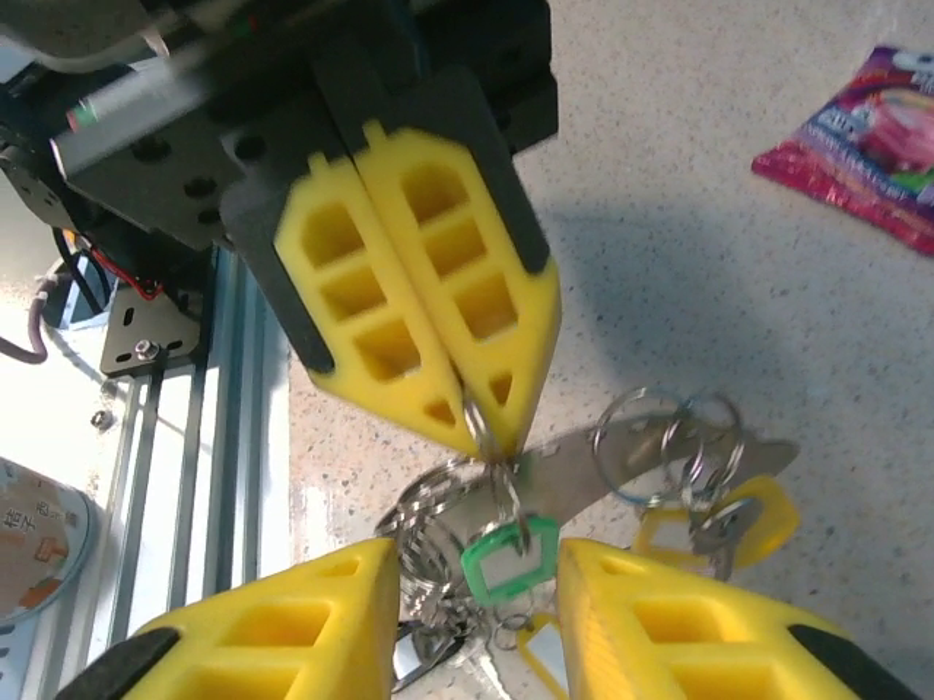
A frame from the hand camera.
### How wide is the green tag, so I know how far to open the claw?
about 0.8 inches

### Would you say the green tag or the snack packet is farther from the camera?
the snack packet

